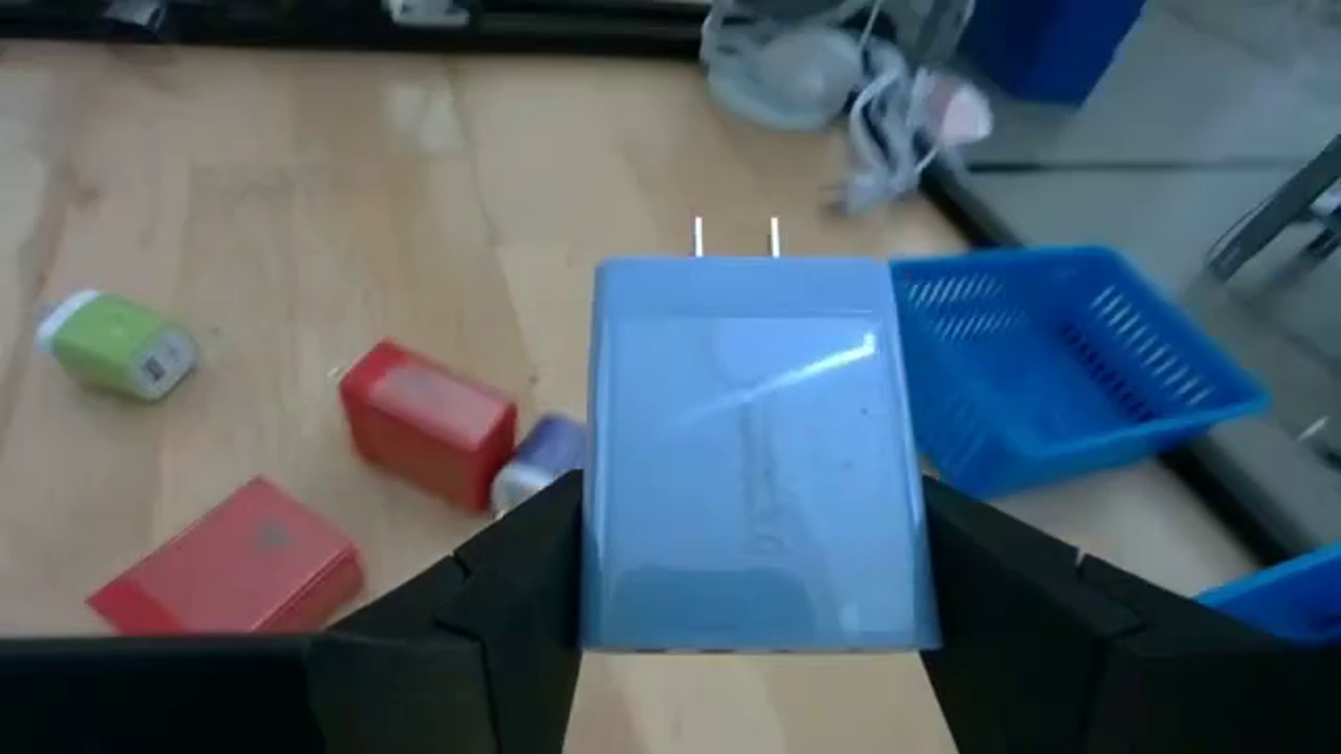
Range to the block, in centimeters? -> 8.8 centimeters
Edge to edge, how wide is the block, in centimeters? -> 4.3 centimeters
